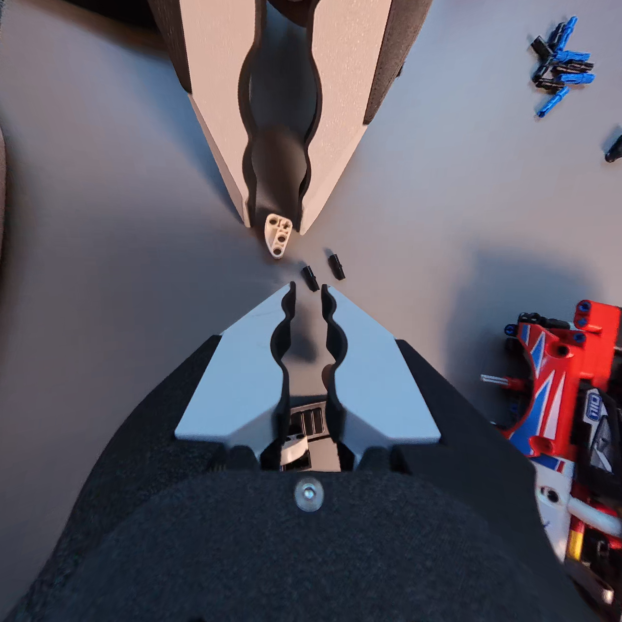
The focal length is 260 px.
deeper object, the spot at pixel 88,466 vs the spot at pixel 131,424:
The spot at pixel 88,466
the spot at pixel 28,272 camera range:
15 cm
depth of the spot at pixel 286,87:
16 cm
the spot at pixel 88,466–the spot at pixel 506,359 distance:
27 cm
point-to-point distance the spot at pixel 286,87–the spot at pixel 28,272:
18 cm
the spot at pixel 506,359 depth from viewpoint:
18 cm
